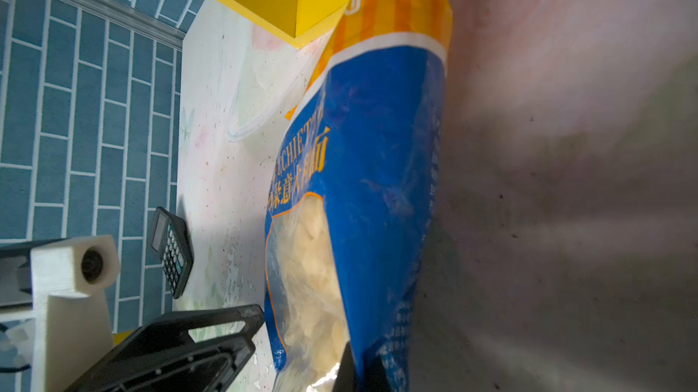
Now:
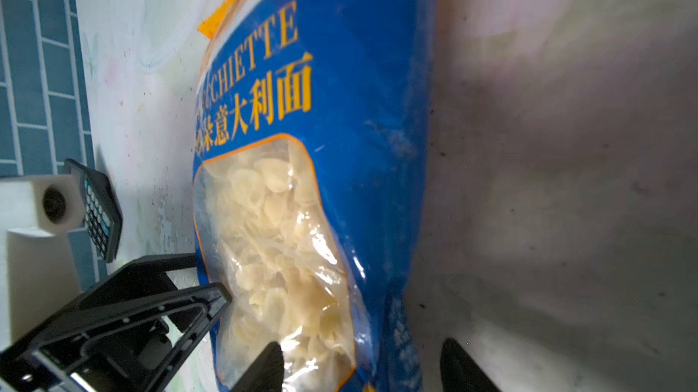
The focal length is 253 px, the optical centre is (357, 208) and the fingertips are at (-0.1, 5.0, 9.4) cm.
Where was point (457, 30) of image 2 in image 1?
[524, 129]
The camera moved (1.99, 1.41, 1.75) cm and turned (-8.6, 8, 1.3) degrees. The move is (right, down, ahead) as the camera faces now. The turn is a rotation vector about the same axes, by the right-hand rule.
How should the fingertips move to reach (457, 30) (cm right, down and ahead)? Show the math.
Match in image 1: (524, 129)
Lens distortion: small, but non-square pixels can throw off triangulation
Depth: about 10.6 cm
Right of the camera: about 4.2 cm
Down from the camera: about -7.0 cm
From the fingertips = (right, down, depth) - fingertips = (4.2, -7.0, 10.6) - (-0.1, 5.0, 9.4) = (4.3, -12.0, 1.2) cm
Between the fingers? no
